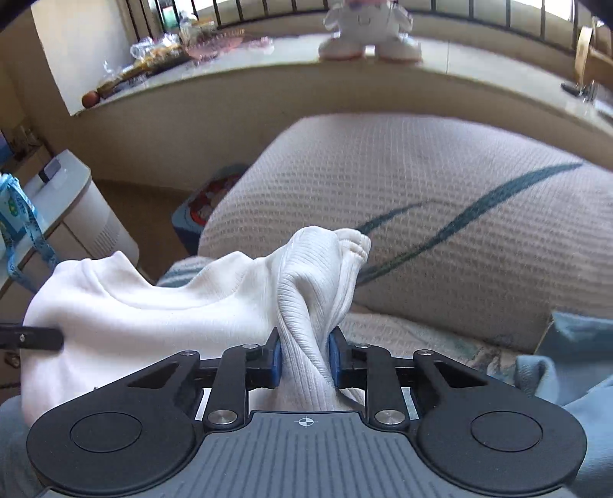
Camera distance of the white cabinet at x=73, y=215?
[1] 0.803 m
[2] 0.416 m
[2] 0.416 m
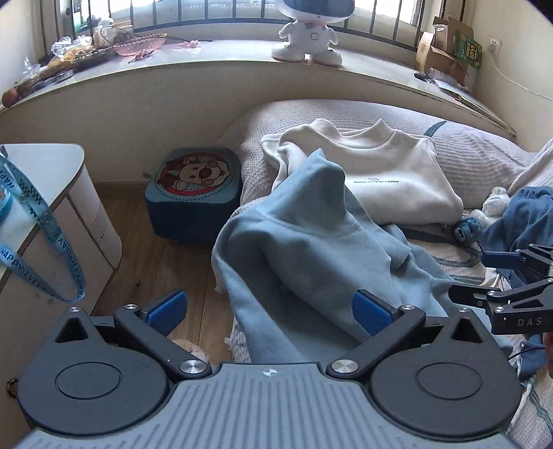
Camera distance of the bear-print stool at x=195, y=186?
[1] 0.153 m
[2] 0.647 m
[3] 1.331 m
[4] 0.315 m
[2] 0.647 m
